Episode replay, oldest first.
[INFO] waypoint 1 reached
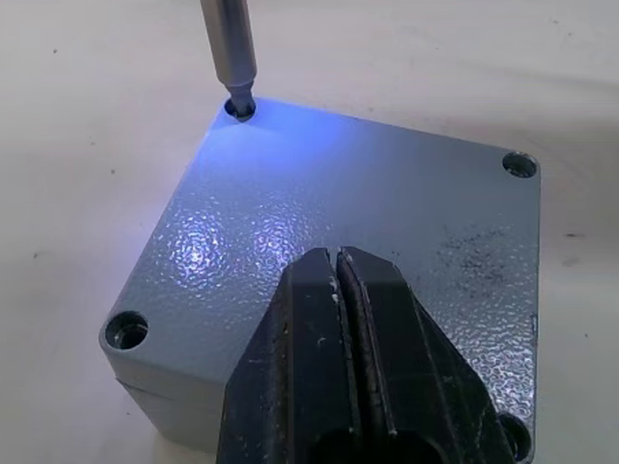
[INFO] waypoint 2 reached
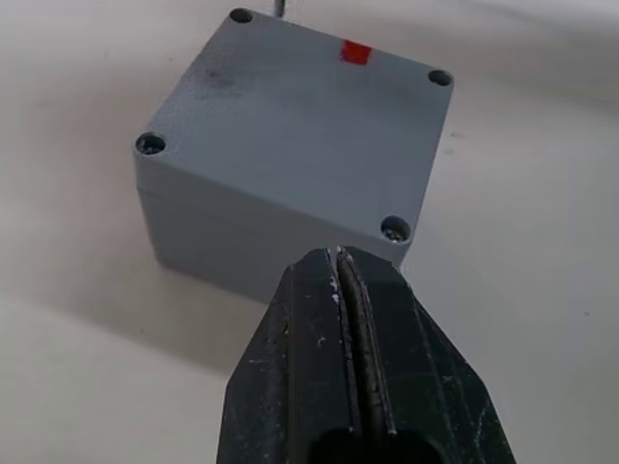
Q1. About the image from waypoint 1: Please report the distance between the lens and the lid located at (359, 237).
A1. 111 mm

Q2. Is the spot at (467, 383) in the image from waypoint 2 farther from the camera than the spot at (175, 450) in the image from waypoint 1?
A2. No

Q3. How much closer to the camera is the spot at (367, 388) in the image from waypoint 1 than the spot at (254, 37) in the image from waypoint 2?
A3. 101 mm

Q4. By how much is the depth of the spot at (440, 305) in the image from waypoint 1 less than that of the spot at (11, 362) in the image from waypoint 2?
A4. 48 mm

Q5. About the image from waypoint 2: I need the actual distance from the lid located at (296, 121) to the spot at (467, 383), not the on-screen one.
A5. 99 mm

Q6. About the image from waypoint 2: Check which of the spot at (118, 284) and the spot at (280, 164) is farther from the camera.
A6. The spot at (118, 284)

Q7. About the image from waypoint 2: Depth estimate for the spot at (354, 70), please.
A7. 165 mm

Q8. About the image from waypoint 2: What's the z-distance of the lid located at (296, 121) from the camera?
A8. 149 mm

